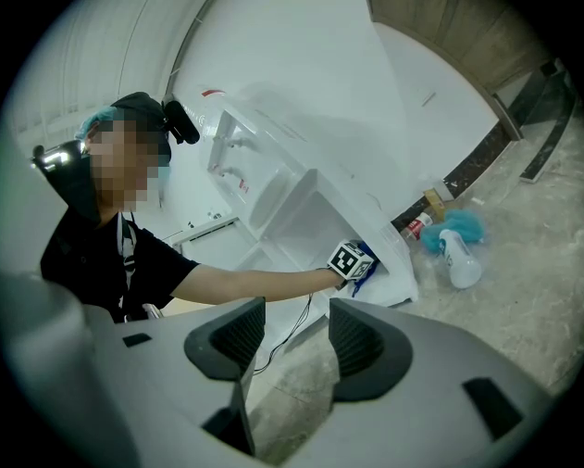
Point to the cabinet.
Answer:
(301, 212)

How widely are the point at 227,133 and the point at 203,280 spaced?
0.440 m

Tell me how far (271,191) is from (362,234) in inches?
9.23

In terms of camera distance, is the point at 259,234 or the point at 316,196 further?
the point at 259,234

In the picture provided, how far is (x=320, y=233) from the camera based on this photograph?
506 millimetres

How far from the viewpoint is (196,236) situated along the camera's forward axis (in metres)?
0.792

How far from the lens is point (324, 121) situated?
0.483 m

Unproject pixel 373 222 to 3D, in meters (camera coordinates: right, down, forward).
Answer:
(0.191, -0.026, 0.300)

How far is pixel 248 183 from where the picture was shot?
1.400 feet

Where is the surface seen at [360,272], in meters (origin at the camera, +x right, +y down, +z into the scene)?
(0.175, 0.100, 0.330)

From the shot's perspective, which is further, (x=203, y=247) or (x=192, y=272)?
(x=203, y=247)

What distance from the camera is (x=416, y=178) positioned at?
0.393 m

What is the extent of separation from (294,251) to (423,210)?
0.526m

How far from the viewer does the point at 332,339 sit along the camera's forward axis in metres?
0.099

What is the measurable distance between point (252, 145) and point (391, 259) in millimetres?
476

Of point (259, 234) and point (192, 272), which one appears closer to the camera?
point (192, 272)

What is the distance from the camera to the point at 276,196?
33.7 cm

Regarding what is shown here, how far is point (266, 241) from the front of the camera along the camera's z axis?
47.6 centimetres
